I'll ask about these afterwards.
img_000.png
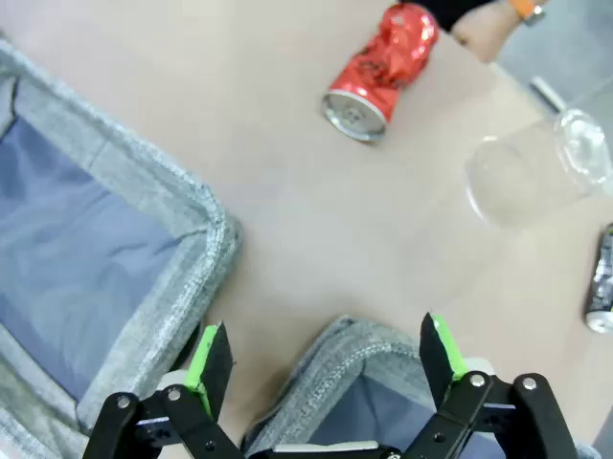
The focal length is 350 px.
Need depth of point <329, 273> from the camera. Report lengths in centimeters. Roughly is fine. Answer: Approximately 25 cm.
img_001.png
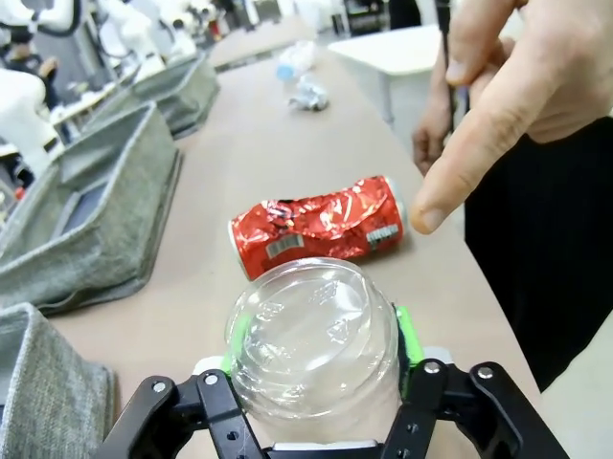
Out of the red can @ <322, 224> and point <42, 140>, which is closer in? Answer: The red can @ <322, 224>.
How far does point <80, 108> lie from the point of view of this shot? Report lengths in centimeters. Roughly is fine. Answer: Approximately 176 cm.
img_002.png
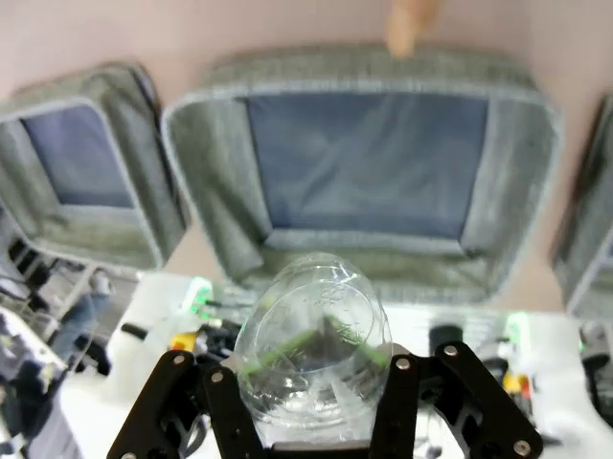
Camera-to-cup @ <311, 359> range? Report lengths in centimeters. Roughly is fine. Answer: Approximately 11 cm.
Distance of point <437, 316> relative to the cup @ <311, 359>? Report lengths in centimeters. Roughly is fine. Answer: Approximately 65 cm.
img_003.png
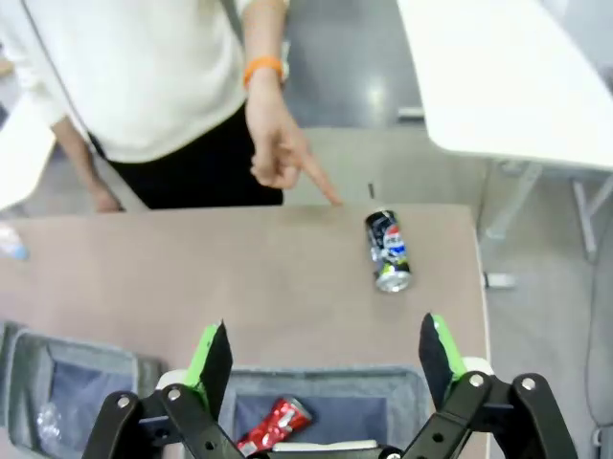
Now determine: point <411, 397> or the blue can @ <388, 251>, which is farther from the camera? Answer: The blue can @ <388, 251>.
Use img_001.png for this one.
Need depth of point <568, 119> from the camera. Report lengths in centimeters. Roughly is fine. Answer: Approximately 12 cm.
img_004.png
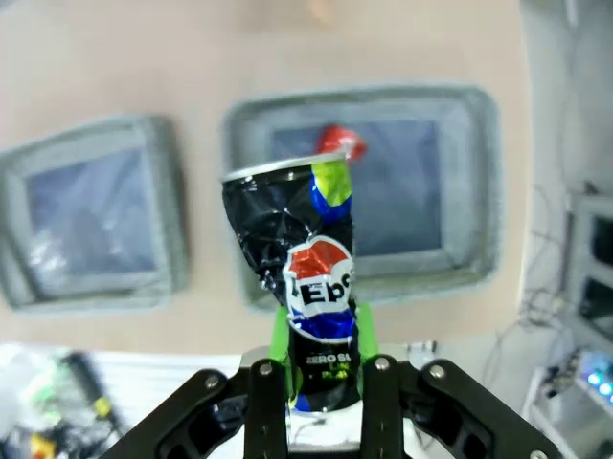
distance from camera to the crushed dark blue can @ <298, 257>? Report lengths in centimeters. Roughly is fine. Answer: Approximately 12 cm.
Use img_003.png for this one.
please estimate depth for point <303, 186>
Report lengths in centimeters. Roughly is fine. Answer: Approximately 172 cm.
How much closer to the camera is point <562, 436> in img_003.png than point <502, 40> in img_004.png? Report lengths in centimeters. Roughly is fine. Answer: 31 cm.
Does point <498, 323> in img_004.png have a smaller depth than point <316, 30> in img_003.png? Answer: Yes.
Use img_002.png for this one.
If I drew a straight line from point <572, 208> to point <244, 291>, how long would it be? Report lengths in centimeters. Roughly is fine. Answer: Approximately 36 cm.
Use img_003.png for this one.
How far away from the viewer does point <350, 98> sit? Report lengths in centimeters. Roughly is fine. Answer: Approximately 185 cm.
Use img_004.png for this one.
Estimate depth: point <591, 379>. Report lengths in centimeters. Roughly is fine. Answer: Approximately 139 cm.
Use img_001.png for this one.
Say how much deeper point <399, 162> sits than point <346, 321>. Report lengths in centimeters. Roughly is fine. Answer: Approximately 23 cm.
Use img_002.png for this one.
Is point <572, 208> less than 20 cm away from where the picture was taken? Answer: No.
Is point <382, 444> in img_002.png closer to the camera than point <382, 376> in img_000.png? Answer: Yes.
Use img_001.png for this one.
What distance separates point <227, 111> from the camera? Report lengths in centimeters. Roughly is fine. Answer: Approximately 60 cm.
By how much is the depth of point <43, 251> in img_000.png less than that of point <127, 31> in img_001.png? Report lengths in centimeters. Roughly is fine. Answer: 120 cm.
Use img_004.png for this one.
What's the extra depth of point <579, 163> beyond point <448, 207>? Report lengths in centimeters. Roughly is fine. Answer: Approximately 84 cm.
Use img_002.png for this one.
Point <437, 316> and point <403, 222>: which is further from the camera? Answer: Point <437, 316>.
